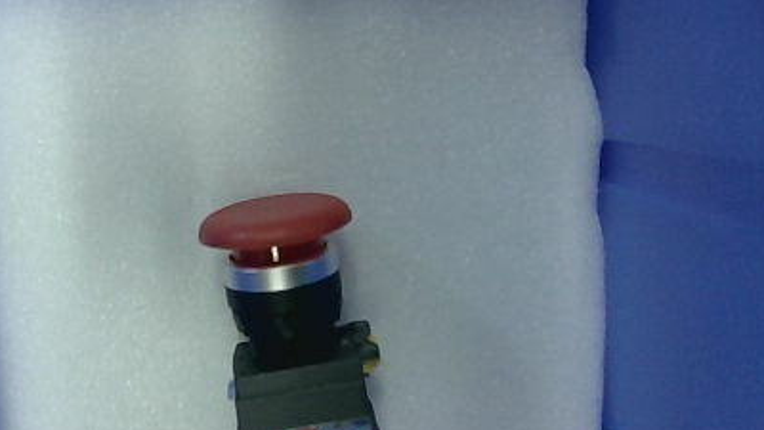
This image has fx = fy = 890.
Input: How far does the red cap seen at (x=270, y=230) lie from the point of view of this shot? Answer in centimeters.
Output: 20.7 cm.
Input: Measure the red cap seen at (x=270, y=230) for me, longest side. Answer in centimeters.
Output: 3.7 cm.
